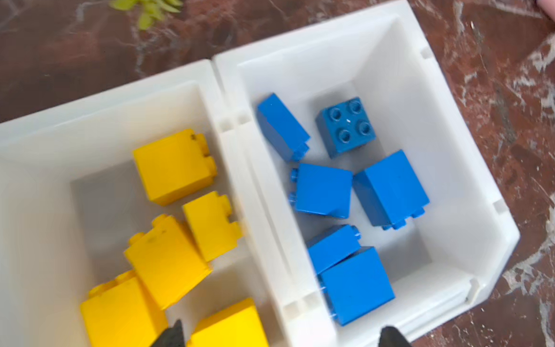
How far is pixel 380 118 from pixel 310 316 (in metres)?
0.149

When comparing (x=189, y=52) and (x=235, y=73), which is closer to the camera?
(x=235, y=73)

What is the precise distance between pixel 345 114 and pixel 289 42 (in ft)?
0.257

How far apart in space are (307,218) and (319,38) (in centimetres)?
11.7

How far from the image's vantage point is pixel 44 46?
0.238 metres

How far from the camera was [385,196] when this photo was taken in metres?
0.212

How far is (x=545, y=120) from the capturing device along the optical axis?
0.907ft

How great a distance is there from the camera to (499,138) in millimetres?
268

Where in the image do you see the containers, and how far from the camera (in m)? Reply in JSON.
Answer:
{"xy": [319, 41], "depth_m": 0.175}

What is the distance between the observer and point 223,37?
0.837 feet

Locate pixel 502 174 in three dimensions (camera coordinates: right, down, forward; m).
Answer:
(0.186, 0.001, 0.263)

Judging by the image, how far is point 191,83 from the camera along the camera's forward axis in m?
0.163

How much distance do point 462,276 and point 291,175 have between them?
0.124m

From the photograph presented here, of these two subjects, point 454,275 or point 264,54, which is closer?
point 264,54

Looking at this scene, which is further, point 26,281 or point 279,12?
point 279,12

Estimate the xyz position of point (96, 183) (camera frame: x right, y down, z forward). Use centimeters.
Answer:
(-12.4, 0.6, 22.2)

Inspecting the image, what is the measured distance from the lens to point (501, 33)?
287 millimetres

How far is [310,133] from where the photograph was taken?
247mm
